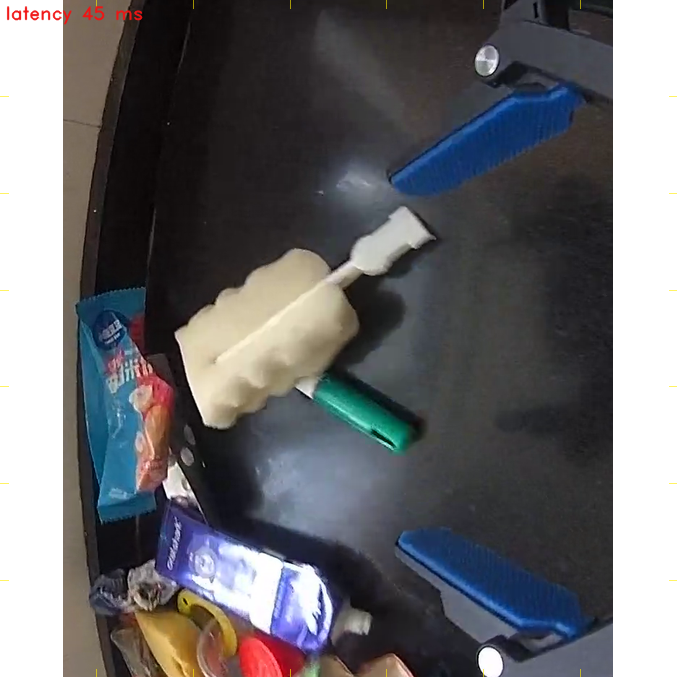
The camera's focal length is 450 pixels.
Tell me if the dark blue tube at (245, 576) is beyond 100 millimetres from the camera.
yes
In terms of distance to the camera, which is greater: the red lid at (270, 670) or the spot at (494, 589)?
the red lid at (270, 670)
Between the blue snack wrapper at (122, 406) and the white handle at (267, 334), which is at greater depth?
the blue snack wrapper
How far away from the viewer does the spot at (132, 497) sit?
217 millimetres
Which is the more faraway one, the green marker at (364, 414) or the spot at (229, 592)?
the spot at (229, 592)
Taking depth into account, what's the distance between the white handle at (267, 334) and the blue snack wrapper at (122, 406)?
116 millimetres
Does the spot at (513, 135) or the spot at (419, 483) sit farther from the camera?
the spot at (419, 483)
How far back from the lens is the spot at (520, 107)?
73 millimetres
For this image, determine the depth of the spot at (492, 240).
171 millimetres
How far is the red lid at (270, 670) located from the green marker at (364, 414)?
167 millimetres
